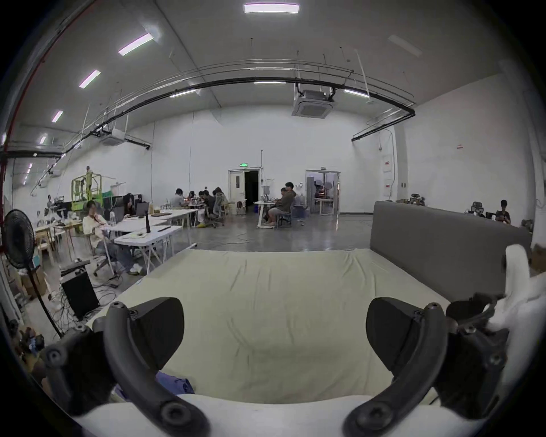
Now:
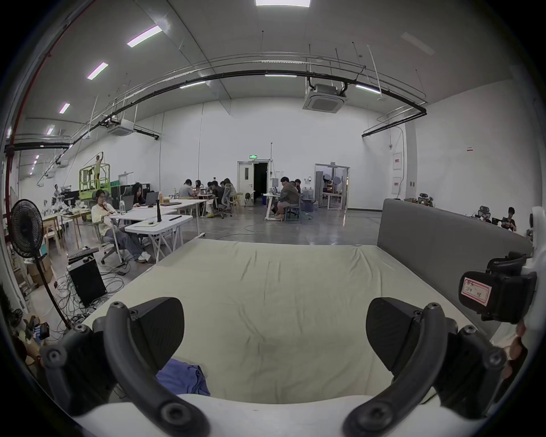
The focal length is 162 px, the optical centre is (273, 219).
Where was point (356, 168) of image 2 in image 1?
[346, 172]
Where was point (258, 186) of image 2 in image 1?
[249, 194]
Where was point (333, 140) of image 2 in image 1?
[323, 146]
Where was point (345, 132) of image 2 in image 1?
[334, 137]
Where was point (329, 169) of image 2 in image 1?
[320, 175]
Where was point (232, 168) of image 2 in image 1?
[223, 177]
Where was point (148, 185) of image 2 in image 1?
[139, 196]
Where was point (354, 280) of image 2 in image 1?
[347, 286]
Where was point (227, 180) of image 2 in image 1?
[218, 189]
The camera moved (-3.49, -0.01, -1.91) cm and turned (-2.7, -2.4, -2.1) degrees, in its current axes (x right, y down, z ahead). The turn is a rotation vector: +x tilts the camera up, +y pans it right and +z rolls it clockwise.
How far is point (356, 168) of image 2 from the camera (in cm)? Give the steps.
In image 1: (346, 172)
Lens distortion: too large to triangulate
Estimated depth: about 686.4 cm
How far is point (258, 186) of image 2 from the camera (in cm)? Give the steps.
In image 1: (249, 194)
Lens distortion: small
Corrected for the turn = (249, 194) rotated by (2.7, 2.4, 2.1) degrees = (257, 186)
Disparity in x = 257 - 258 = -1 px, too small to triangulate
Estimated depth: about 741.8 cm
